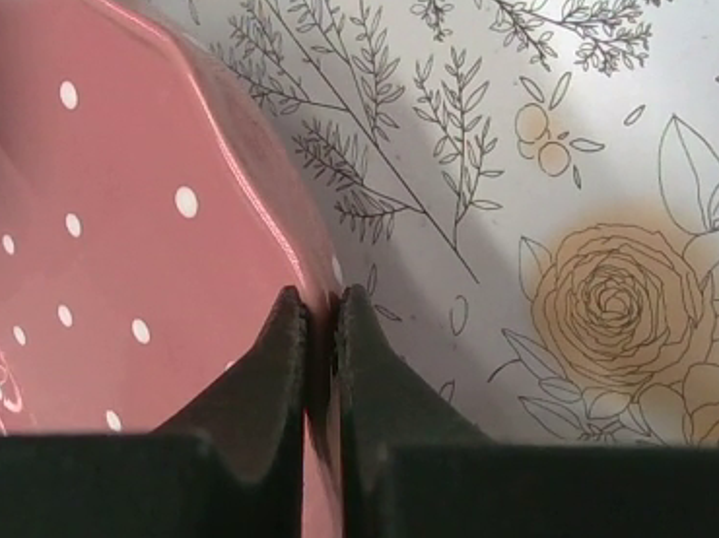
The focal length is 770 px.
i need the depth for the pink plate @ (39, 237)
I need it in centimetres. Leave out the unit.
21
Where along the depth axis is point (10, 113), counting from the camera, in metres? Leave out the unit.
0.19
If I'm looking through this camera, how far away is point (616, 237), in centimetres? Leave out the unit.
18
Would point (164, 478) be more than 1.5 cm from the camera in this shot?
yep
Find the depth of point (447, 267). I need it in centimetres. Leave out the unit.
21
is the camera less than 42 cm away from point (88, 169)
yep
